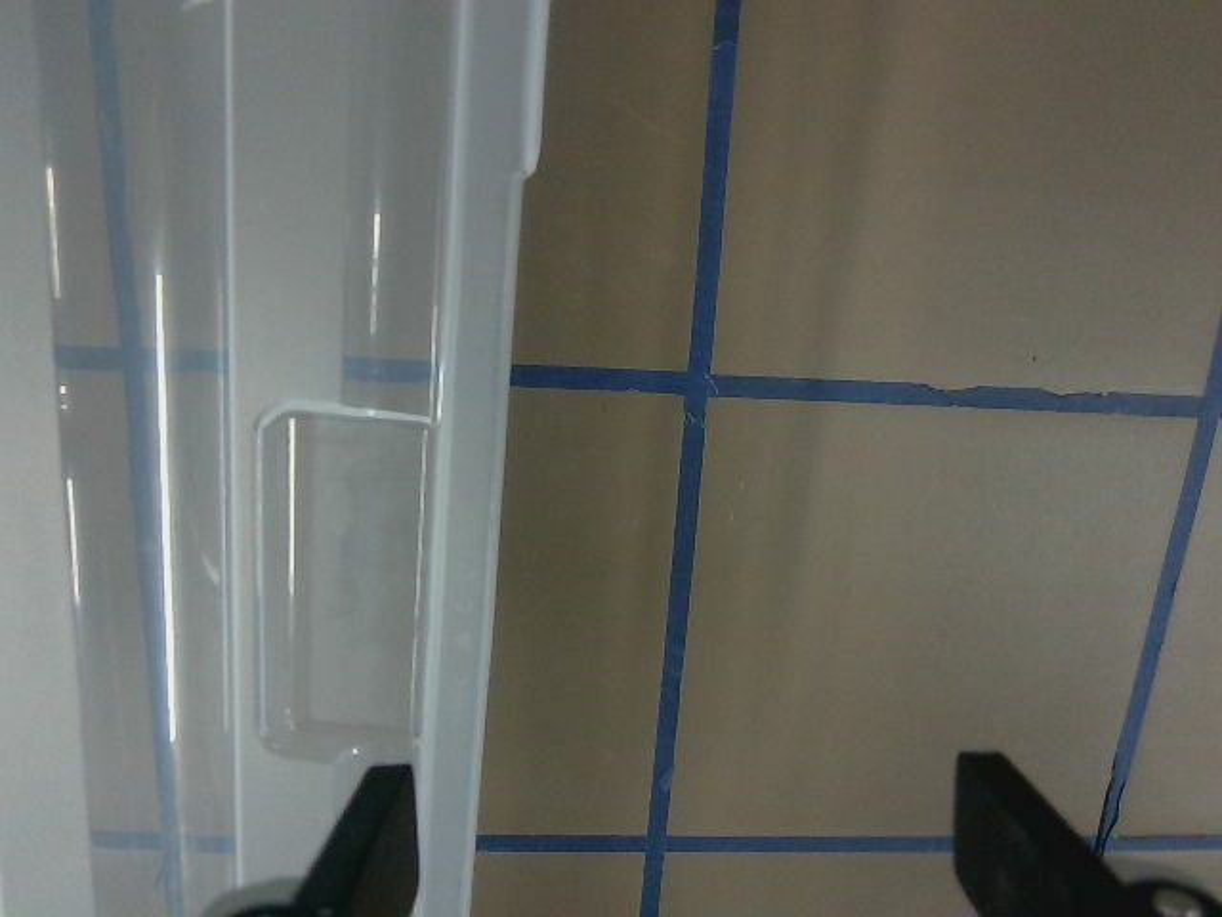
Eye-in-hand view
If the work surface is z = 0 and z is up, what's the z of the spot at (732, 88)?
0.0 centimeters.
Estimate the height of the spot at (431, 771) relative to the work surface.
17.9 centimeters.
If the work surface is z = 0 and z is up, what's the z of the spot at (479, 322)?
18.3 centimeters.
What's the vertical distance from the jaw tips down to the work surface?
24.2 centimeters.
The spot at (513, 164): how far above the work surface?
19.0 centimeters.
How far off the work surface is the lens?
37.8 centimeters.
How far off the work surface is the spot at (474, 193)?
18.7 centimeters.
